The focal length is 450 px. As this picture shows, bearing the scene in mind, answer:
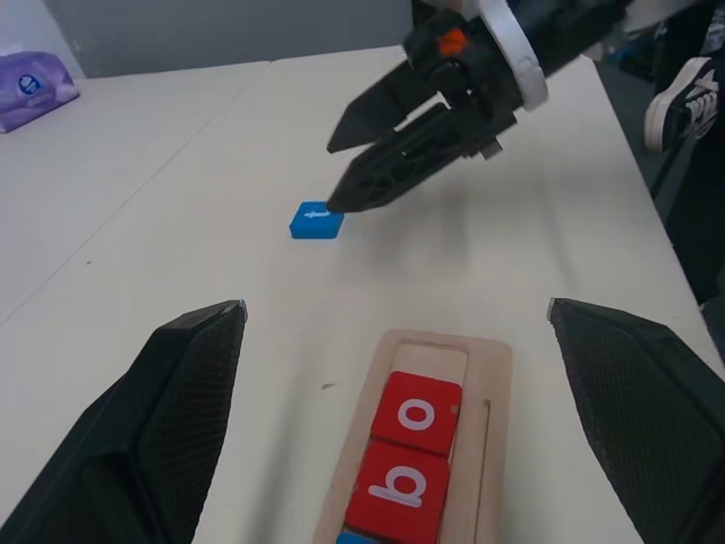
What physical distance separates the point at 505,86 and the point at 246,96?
40.1 cm

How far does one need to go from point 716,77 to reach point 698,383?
988mm

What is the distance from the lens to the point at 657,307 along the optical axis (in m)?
0.206

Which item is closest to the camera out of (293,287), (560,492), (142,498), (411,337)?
(142,498)

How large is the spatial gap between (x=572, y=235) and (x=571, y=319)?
0.176 metres

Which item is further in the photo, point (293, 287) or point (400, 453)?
point (293, 287)

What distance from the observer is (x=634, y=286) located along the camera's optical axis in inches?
8.57

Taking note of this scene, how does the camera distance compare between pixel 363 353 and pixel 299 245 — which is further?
pixel 299 245

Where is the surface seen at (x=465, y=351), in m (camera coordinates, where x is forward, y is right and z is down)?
(0.200, 0.046, 0.035)

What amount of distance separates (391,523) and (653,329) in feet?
0.355

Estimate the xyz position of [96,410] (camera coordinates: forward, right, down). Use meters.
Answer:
(0.063, -0.038, 0.019)

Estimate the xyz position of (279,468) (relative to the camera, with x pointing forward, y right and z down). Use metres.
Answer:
(0.177, -0.033, 0.077)

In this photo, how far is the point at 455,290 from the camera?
0.234m

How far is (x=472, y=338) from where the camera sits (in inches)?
8.03

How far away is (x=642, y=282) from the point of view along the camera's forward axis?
218 millimetres

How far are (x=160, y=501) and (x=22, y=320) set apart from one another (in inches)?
10.89

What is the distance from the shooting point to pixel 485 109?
0.197m

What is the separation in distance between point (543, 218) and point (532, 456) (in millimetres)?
151

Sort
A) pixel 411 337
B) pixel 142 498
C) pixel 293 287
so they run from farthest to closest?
pixel 293 287, pixel 411 337, pixel 142 498

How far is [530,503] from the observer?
153 millimetres

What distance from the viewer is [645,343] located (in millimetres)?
73

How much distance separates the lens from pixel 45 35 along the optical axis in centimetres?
70.2
